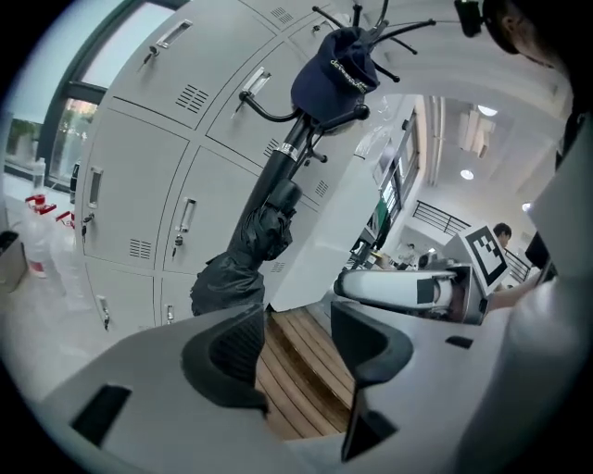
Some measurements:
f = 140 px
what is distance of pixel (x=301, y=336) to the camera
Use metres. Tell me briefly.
The image puts pixel (x=301, y=336) at a depth of 0.792 m.
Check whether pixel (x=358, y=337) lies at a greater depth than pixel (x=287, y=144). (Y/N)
N
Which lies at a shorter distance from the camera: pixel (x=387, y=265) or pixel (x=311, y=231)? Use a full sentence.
Pixel (x=387, y=265) and pixel (x=311, y=231) differ in depth, and the closer of them is pixel (x=311, y=231).
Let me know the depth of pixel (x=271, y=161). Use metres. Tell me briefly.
Judging by eye, pixel (x=271, y=161) is 0.225 m from the camera.
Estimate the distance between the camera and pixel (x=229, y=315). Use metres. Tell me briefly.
Pixel (x=229, y=315) lies at roughly 0.063 m from the camera.
